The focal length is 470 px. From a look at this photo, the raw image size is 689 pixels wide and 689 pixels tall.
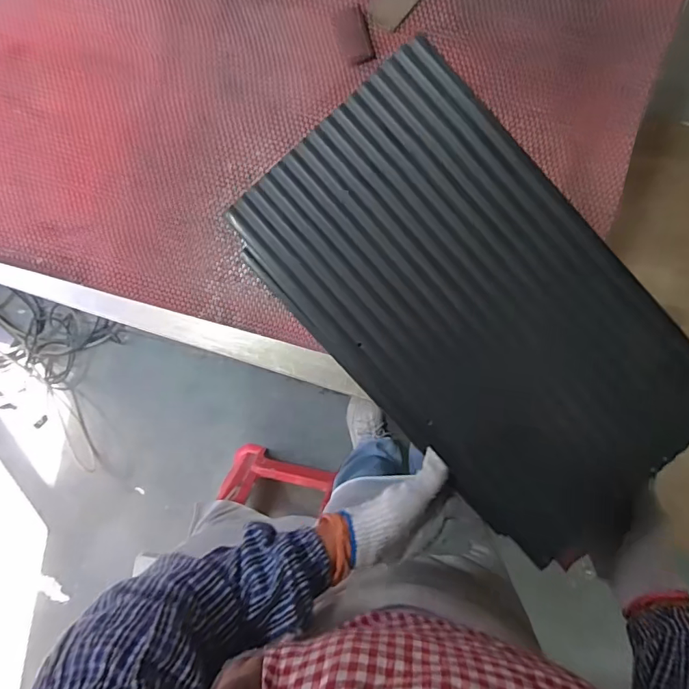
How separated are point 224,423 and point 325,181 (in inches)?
42.81

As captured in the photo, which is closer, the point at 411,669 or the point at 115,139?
the point at 411,669

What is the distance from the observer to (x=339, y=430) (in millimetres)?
1304

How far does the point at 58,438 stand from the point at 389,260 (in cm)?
136.7

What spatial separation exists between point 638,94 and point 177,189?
528mm

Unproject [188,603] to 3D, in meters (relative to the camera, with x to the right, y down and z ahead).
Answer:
(-0.111, 0.186, 0.341)

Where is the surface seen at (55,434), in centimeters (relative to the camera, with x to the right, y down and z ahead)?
(-84.4, 26.2, 141.3)

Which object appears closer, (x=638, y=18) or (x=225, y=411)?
(x=638, y=18)

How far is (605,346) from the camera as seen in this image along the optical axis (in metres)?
0.415

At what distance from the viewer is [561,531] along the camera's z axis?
0.428 m

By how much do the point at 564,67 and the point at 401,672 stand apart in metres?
0.588

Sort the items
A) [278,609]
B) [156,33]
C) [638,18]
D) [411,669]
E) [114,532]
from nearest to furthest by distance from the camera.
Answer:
[411,669] < [278,609] < [638,18] < [156,33] < [114,532]

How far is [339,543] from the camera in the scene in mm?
438

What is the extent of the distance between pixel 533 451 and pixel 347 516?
7.46 inches

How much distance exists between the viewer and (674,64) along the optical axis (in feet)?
3.603

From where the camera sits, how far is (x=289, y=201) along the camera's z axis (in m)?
0.428

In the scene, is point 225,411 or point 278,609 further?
point 225,411

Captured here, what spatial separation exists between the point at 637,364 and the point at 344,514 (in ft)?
1.024

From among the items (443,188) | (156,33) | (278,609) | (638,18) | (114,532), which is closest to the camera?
(278,609)

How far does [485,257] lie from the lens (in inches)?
16.46

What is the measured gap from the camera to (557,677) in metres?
0.263

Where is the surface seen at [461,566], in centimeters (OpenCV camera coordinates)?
(15.7, 29.4, 61.2)

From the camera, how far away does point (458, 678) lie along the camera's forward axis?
241 millimetres
